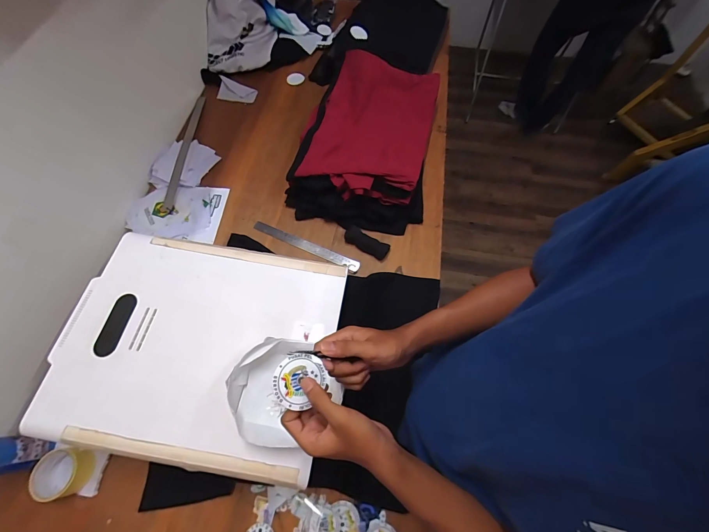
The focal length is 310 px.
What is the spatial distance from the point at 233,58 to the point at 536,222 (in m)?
1.773

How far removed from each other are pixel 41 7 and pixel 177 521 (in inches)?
43.24

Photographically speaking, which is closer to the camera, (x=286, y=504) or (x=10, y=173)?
(x=286, y=504)

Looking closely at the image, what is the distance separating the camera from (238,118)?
3.493 feet

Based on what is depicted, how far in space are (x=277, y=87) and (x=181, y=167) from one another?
0.475 m

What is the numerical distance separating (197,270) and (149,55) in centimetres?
78.3

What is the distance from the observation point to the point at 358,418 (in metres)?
0.363

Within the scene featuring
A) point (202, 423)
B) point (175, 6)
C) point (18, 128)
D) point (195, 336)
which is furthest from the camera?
point (175, 6)

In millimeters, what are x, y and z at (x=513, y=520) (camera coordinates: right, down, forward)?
(163, 261, 315)

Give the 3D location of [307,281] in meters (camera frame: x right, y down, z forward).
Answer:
(-0.098, 0.033, 0.640)

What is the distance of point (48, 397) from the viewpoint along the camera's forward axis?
53.6cm

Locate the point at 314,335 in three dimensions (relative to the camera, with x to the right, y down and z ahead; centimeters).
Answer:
(-7.8, 13.5, 59.5)

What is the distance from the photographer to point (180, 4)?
3.358 ft

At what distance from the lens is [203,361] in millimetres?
573

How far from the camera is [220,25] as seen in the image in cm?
110.5

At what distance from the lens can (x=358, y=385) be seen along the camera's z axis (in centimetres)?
42.2

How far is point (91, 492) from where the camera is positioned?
0.629 meters

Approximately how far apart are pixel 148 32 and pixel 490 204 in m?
1.782

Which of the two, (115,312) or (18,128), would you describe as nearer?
(115,312)

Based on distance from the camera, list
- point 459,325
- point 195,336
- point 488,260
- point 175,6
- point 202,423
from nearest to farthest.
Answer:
point 459,325
point 202,423
point 195,336
point 175,6
point 488,260

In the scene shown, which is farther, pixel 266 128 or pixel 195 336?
pixel 266 128

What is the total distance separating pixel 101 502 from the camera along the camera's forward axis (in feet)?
2.048

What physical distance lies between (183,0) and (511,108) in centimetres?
218.1
